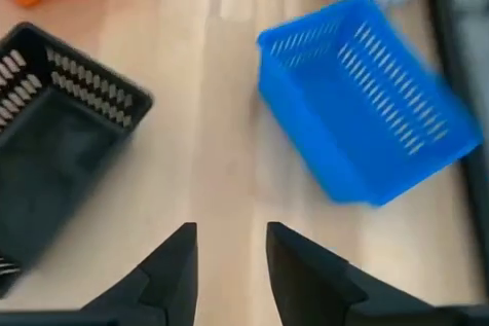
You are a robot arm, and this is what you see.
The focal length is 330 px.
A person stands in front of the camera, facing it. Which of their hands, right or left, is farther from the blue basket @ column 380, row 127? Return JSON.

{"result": "right"}

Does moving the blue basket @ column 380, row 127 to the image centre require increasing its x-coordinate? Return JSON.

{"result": "no"}

